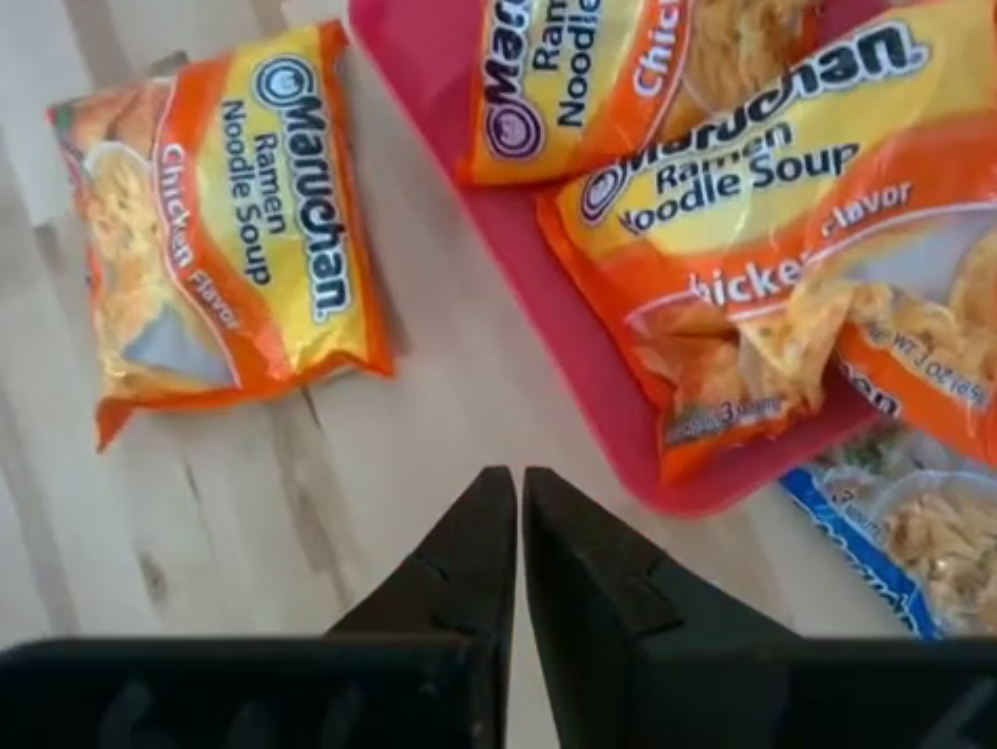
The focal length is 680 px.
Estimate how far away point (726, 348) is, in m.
0.198
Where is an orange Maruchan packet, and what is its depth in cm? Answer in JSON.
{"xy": [844, 226], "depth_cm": 16.5}
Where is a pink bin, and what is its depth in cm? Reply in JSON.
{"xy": [415, 26], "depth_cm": 20.4}
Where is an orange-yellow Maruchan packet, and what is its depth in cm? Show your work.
Location: (205, 150)
Opposite edges: (196, 63), (245, 400)
Apparent size = sqrt((245 - 196)^2 + (400 - 63)^2) = 341 px
True size: about 12.4 cm
Distance = focal length * true size / apparent size = 680 * 12.4 / 341 = 24.7 cm
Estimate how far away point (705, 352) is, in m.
0.202
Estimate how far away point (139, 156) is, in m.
0.243
